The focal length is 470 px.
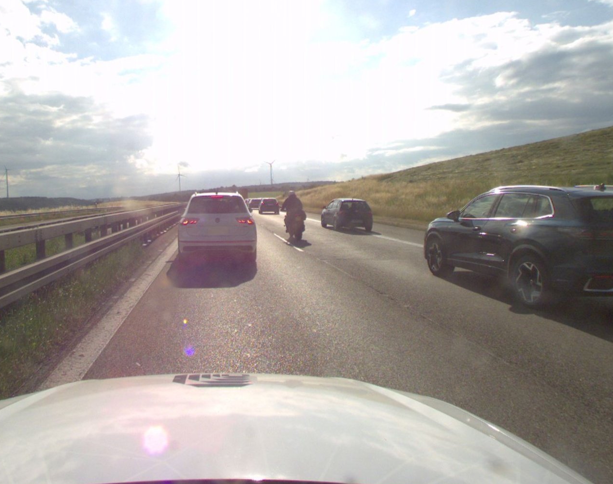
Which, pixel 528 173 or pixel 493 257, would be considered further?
pixel 528 173

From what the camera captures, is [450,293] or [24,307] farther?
[450,293]

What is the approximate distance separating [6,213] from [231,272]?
3404cm

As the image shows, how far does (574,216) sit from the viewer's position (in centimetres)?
649

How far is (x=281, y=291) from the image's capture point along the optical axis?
7.64m

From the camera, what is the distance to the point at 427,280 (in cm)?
902

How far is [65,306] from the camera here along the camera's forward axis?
5478 millimetres

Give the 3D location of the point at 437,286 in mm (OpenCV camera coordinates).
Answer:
(2068, 702, 8604)

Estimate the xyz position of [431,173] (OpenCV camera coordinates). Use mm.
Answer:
(19548, -11410, 82393)

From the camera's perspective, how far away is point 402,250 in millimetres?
14008

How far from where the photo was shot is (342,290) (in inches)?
309

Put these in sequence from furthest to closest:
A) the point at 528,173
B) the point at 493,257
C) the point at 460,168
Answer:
1. the point at 460,168
2. the point at 528,173
3. the point at 493,257

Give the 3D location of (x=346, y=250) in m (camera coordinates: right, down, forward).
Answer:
(0.98, 0.22, 13.74)

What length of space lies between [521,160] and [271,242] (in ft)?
191

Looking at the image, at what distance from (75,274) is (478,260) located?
21.0ft

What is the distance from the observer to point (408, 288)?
823 centimetres

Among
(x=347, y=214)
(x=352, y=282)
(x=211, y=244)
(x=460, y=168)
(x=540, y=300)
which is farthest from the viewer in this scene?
(x=460, y=168)

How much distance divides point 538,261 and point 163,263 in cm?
726

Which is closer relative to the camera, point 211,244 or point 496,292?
point 496,292

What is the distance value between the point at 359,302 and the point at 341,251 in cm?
637

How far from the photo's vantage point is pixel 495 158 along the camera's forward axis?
3302 inches

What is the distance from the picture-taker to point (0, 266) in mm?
5153

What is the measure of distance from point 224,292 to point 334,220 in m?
14.9
